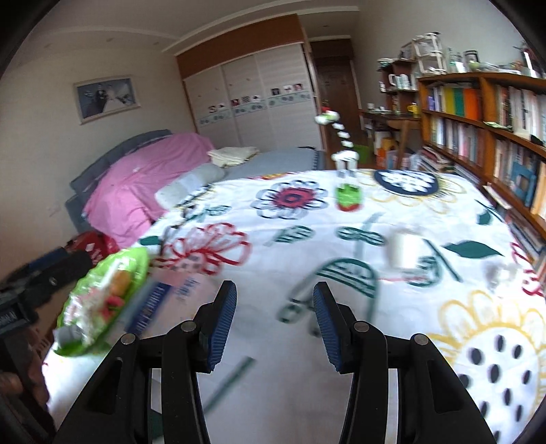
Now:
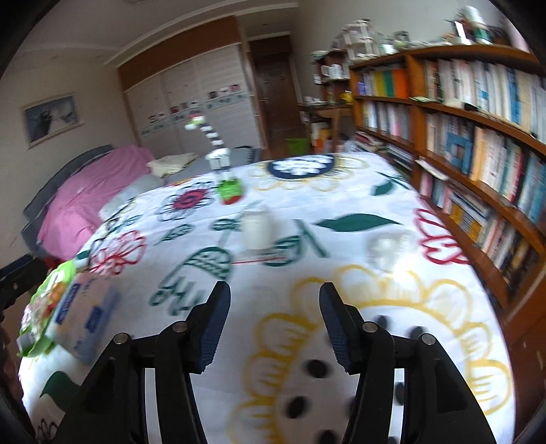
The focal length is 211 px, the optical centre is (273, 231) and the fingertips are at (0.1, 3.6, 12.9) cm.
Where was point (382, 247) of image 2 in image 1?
[503, 277]
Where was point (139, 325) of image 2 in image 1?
[266, 345]
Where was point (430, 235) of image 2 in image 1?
[522, 268]
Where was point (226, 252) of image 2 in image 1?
[367, 266]
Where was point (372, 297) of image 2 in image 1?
[494, 320]
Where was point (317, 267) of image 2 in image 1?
[455, 290]
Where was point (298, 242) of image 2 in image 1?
[434, 263]
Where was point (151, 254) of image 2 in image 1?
[262, 256]
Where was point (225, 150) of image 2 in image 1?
[353, 154]
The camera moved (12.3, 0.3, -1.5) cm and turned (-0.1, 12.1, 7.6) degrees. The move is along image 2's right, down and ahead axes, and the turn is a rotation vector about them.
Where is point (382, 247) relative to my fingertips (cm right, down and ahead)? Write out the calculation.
In image 1: (503, 277)
Lens distortion: too large to triangulate
Estimated depth ≈ 18.6 cm
Right of the camera ≈ 10.7 cm
Down from the camera ≈ 1.5 cm
From the fingertips = (right, down, depth) - fingertips = (10.7, 1.5, 18.6) - (0.1, 3.6, 12.9) = (10.6, -2.1, 5.7) cm
Would the fingertips close on that exact spot? no
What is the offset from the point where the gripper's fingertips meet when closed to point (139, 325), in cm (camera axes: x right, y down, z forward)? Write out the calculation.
In image 1: (266, 345)
Lens distortion: too large to triangulate
Estimated depth ≈ 19.1 cm
Right of the camera ≈ -15.6 cm
Down from the camera ≈ 10.9 cm
From the fingertips = (right, down, depth) - fingertips = (-15.6, 10.9, 19.1) - (0.1, 3.6, 12.9) = (-15.7, 7.3, 6.2) cm
Would the fingertips close on that exact spot? no
